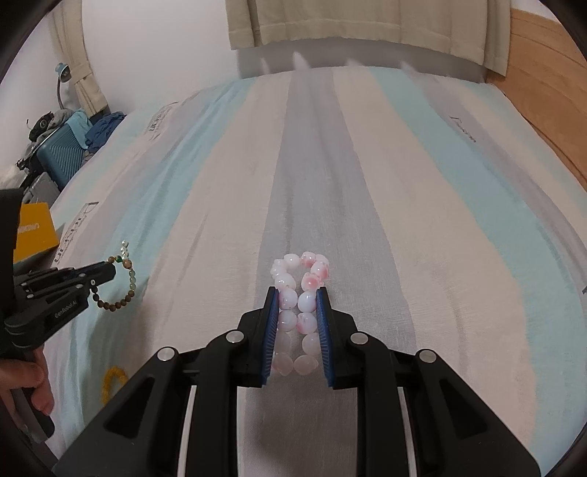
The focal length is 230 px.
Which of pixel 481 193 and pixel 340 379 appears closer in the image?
pixel 340 379

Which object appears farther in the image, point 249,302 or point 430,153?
point 430,153

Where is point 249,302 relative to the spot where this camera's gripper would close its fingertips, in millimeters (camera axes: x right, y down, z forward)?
(-49, 24, 79)

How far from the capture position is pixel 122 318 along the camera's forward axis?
0.20 m

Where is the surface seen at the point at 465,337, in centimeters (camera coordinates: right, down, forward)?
(15.5, 9.1, 15.5)

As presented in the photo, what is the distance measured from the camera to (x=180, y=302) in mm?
212

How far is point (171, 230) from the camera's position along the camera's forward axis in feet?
0.95

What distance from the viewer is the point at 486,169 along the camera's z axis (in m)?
0.32

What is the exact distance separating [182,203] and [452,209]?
40.7cm

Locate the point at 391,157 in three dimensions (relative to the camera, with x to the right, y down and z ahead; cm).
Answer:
(15.8, -14.1, 35.0)

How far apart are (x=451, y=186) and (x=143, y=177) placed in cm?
61.5

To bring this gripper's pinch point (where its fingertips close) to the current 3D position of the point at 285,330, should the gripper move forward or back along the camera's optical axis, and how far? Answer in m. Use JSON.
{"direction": "back", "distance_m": 0.022}

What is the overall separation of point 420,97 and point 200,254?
2.430 ft

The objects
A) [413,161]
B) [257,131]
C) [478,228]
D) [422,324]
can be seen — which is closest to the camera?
[422,324]

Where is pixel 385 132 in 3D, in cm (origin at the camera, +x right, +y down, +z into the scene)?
(17.8, -22.1, 40.9)

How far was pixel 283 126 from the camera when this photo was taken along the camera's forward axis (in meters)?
0.46

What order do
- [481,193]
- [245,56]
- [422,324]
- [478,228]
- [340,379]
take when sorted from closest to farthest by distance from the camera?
[340,379]
[422,324]
[478,228]
[481,193]
[245,56]

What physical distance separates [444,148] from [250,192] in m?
0.39

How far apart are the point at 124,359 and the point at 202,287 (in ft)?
0.43

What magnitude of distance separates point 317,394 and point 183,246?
0.763 ft

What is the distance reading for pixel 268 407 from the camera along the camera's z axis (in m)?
0.14

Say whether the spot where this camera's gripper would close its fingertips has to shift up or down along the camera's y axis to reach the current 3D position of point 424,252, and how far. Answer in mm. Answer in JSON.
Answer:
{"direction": "up", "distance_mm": 22}

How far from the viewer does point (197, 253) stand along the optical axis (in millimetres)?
256

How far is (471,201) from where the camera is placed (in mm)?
267

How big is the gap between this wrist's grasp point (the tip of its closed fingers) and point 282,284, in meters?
0.02

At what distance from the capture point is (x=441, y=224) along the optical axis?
0.808ft

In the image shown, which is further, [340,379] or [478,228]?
[478,228]
